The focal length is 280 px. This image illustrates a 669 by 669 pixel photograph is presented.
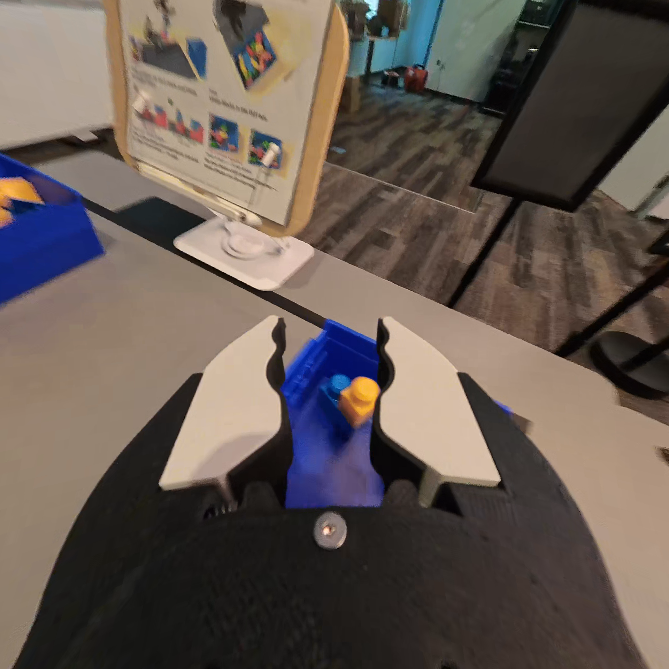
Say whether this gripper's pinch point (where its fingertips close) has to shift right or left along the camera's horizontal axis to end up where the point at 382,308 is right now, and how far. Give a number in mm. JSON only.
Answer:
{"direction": "right", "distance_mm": 87}

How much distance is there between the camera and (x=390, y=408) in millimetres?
80

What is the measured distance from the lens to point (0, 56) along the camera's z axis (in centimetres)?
184.7

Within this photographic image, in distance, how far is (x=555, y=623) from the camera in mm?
40

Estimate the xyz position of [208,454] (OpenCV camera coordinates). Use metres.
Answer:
(-0.030, 0.029, 0.067)

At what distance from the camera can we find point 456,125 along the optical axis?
434.7 cm

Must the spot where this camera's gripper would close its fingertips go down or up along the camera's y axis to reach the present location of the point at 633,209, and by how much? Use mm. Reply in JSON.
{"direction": "up", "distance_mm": 1282}

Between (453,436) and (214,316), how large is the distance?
42.9 cm

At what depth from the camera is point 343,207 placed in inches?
87.09

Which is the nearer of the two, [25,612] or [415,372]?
[415,372]

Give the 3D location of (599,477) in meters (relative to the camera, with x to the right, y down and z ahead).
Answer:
(0.333, 0.180, 0.353)

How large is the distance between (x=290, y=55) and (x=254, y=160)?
10.7 cm

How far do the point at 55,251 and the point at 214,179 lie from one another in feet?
0.901

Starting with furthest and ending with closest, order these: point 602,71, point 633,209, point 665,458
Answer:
1. point 633,209
2. point 602,71
3. point 665,458

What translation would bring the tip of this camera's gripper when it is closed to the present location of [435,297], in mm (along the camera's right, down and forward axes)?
(590, -209, 1498)

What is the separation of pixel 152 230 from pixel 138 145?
0.172 m

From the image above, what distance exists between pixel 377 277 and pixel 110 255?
47.9 cm

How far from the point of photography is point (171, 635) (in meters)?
0.039

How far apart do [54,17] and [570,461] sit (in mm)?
3684

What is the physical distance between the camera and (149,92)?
0.371 meters

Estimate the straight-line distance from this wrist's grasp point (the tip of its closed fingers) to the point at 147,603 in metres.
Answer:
0.116

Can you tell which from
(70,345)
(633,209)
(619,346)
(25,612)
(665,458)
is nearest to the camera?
(25,612)

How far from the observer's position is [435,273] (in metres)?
1.803

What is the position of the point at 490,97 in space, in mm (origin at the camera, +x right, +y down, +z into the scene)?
(2727, -4154, 4910)

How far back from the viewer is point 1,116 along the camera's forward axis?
1.949 metres

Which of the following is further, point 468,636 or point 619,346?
point 619,346

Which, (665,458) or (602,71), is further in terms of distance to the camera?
(602,71)
